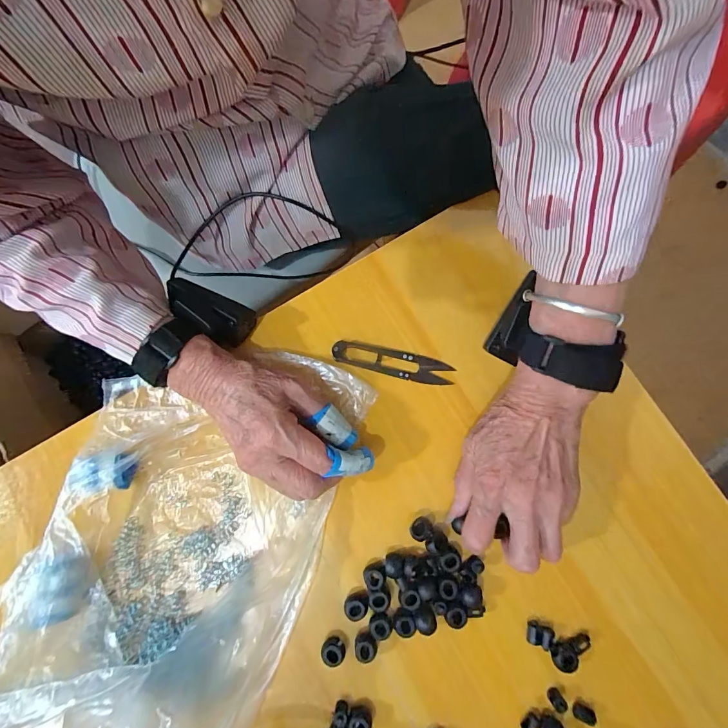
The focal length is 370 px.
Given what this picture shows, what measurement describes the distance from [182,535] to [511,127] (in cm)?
35.7

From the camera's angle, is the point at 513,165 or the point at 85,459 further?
the point at 85,459

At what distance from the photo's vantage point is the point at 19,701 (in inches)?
8.94

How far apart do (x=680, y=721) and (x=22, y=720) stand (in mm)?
441

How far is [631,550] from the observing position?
287 mm

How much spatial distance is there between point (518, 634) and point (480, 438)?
15.2 cm

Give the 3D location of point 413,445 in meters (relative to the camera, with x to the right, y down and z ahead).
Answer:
(0.041, 0.068, 0.307)

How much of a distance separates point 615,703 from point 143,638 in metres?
0.350

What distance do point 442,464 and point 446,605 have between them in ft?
0.333

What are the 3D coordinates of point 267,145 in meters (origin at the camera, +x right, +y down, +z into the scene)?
(-0.083, -0.186, 0.316)

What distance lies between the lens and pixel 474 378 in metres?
0.316

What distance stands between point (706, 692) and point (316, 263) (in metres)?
0.511

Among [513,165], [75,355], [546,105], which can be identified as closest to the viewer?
[546,105]

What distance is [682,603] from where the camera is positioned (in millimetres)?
279

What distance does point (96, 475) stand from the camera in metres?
0.281

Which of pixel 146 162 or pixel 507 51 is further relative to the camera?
pixel 146 162

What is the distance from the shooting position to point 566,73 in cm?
16.7

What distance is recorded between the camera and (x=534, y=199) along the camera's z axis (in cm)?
20.5

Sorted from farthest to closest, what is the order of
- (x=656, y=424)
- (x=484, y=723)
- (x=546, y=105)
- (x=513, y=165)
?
(x=656, y=424) > (x=484, y=723) > (x=513, y=165) > (x=546, y=105)

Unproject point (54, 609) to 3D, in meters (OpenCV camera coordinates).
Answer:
(-0.215, 0.170, 0.258)

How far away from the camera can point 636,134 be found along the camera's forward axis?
0.556 ft

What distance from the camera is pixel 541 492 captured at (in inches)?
9.86
